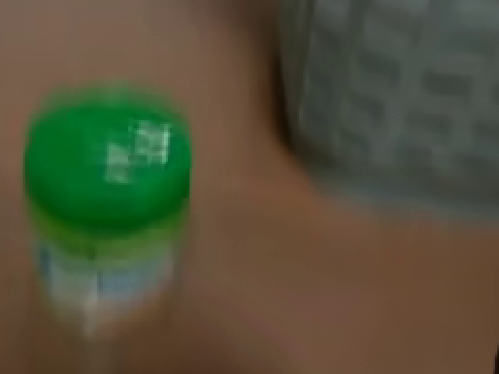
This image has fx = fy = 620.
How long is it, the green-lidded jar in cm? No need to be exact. 11
